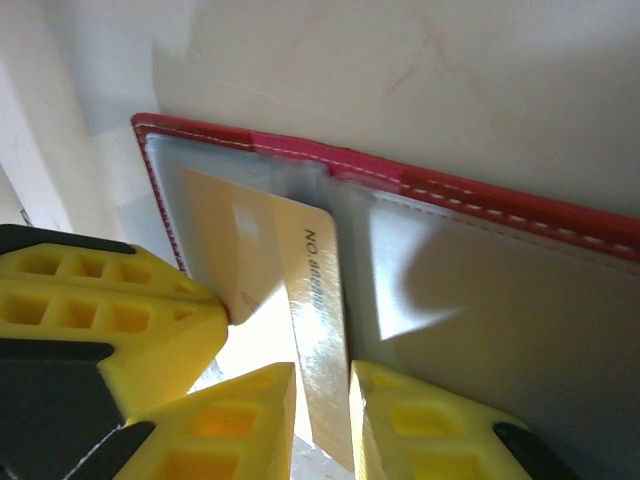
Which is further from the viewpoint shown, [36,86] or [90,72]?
[36,86]

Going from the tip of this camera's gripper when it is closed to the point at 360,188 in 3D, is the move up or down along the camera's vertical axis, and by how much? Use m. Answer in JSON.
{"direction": "up", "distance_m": 0.043}

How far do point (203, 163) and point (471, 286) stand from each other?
0.070 m

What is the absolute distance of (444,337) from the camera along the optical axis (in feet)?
0.236

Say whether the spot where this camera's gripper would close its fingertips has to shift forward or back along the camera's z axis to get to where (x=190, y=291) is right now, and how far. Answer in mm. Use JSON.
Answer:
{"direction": "forward", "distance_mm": 28}

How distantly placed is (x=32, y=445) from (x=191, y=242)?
6.5 cm

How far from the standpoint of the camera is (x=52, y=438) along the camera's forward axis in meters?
0.098

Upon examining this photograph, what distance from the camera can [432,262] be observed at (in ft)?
0.218

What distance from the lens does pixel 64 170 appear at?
26.2cm

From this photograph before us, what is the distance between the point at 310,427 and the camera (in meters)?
0.120

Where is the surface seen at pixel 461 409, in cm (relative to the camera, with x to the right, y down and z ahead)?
(2.5, 2.9, 6.7)

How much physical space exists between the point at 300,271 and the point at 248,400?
0.028m

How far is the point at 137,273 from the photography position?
12.3 centimetres

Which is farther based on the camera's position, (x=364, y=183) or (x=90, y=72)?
(x=90, y=72)

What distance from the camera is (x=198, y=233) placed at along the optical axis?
11.7 cm

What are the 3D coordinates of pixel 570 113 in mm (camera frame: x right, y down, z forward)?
(30, -15, 46)

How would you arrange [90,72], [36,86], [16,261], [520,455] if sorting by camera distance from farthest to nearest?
[36,86] > [90,72] > [16,261] > [520,455]

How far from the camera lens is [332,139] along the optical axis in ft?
0.248

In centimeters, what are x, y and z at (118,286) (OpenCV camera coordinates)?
(-5.7, 1.3, 11.2)

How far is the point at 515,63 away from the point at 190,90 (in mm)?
83

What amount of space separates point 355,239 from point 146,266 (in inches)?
3.15

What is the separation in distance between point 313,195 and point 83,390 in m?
0.073

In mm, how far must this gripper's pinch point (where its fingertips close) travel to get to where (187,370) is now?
44

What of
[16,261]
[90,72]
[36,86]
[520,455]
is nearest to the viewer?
[520,455]

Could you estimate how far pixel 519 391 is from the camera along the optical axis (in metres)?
0.066

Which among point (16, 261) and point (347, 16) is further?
point (16, 261)

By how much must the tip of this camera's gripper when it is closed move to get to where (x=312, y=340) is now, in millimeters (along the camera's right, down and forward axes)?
(-3, -9, 2)
